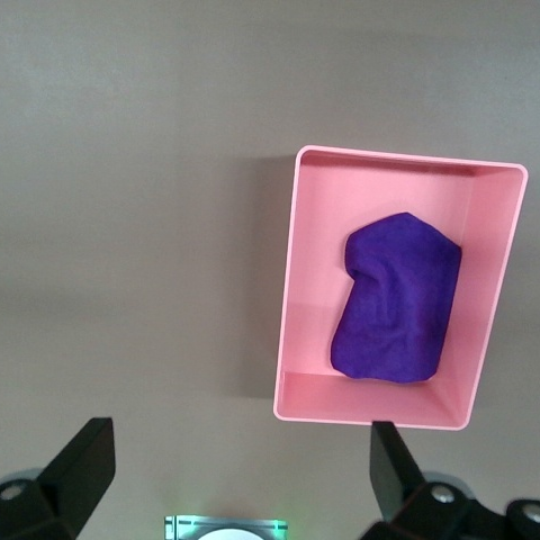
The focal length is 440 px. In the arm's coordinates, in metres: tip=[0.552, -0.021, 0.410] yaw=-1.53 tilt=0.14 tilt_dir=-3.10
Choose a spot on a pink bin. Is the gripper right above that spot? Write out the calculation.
Pink bin: at (347, 190)
Where the gripper would land: (264, 235)
Gap right in the picture: about 0.104 m
Gap up in the picture: about 0.058 m
Picture right, in the arm's axes = (cos(yaw), sin(yaw)) = (cos(-1.53), sin(-1.53)) = (0.041, -0.999)
Picture up, in the arm's axes = (-sin(yaw), cos(yaw)) = (0.999, 0.041)
Move = gap right * picture right + gap up * picture up = 0.104 * (0.041, -0.999) + 0.058 * (0.999, 0.041) = (0.062, -0.102) m
Goal = tip + move = (0.552, -0.021) + (0.062, -0.102) = (0.614, -0.123) m
Distance to move = sqrt(0.062^2 + (-0.102)^2) = 0.119 m
Lined up (within 0.02 m)? 0.119 >= 0.02, so no
